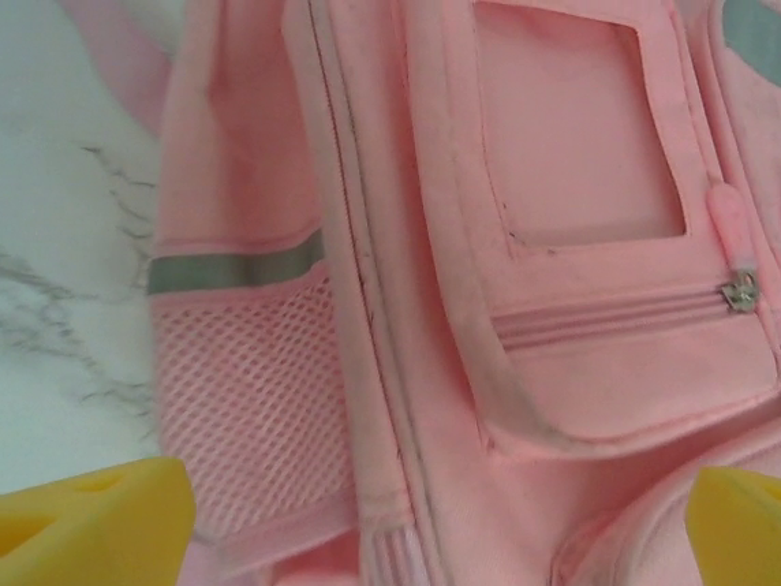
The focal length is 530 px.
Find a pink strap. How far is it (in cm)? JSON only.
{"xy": [131, 64], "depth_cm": 19.7}
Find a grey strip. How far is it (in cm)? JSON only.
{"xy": [183, 272], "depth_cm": 14.1}
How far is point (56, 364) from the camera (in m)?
0.177
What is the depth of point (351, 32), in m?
0.139
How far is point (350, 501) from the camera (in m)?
0.137
